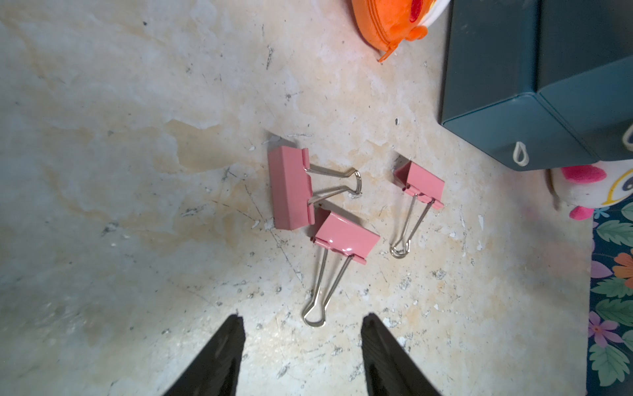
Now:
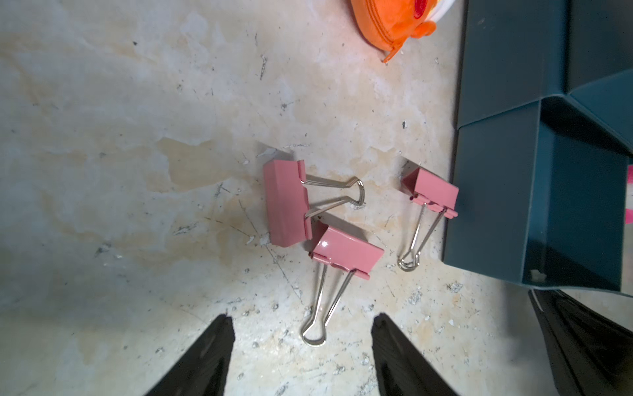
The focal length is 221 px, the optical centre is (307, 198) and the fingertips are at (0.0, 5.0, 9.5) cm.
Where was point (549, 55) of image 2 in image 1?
[522, 58]
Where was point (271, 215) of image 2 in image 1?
[275, 201]
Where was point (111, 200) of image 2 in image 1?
[119, 179]
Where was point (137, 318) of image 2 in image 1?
[143, 299]
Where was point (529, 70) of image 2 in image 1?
[505, 72]
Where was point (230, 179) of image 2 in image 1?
[237, 164]
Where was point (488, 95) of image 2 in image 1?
[470, 96]
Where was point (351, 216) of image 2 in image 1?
[349, 204]
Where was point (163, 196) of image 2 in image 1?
[171, 177]
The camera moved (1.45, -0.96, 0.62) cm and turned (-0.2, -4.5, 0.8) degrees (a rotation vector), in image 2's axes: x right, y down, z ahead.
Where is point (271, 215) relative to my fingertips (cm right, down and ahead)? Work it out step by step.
Same point in image 1: (275, 201)
Lens distortion: small
With the camera's turn undone = (275, 201) rotated by (0.2, 4.5, -0.8) degrees = (293, 201)
Parallax in x = 293 − 271 = 22 px
Pixels from centre = 293 − 307 = -14 px
Depth = (focal length × move right − pixels from centre × move ahead) / parallax = (221 × 1.45 − (-14) × 0.62) / 22 = (320.45 − (-8.68)) / 22 = 329.13 / 22 = 15.0 cm
Right of the camera = (x − centre x) × depth / focal length = (271 − 307) × 15.0 / 221 = -2.4 cm
Down from the camera = (y − centre y) × depth / focal length = (215 − 198) × 15.0 / 221 = 1.2 cm
From the fingertips = (right, down, depth) − fingertips = (-2.4, 1.2, 15.0) − (0.0, 5.0, 9.5) = (-2.4, -3.8, 5.5) cm
Between the fingers? no
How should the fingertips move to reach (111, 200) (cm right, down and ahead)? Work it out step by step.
Same point in image 1: (119, 179)
Lens distortion: small
With the camera's turn undone = (119, 179) rotated by (0.2, 4.5, -0.8) degrees = (147, 182)
Parallax in x = 147 − 111 = 36 px
Pixels from centre = 147 − 307 = -160 px
Depth = (focal length × move right − pixels from centre × move ahead) / parallax = (221 × 1.45 − (-160) × 0.62) / 36 = (320.45 − (-99.2)) / 36 = 419.65 / 36 = 11.7 cm
Right of the camera = (x − centre x) × depth / focal length = (111 − 307) × 11.7 / 221 = -10.4 cm
Down from the camera = (y − centre y) × depth / focal length = (200 − 198) × 11.7 / 221 = 0.1 cm
From the fingertips = (right, down, depth) − fingertips = (-10.4, 0.1, 11.7) − (0.0, 5.0, 9.5) = (-10.4, -4.9, 2.2) cm
Between the fingers? no
